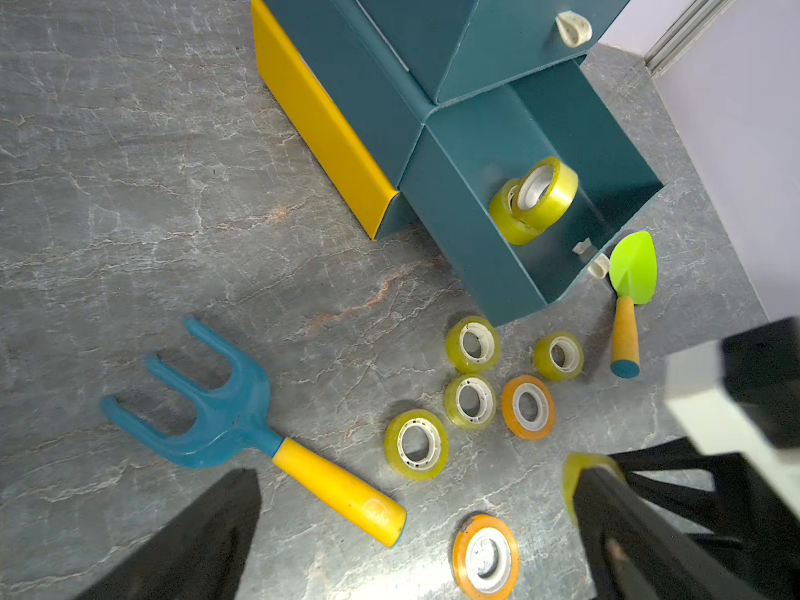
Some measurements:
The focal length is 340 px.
How far must the end effector travel sideways and vertically to aim directly at the yellow strip @ (x=348, y=163)?
A) 51 mm right, 53 mm up
B) 51 mm left, 53 mm up
C) 51 mm right, 53 mm down
D) 51 mm left, 53 mm down
B
Along the approach direction, how far must the gripper still advance to reach the yellow strip @ (x=348, y=163)?
A) 392 mm
B) 659 mm
C) 234 mm
D) 139 mm
C
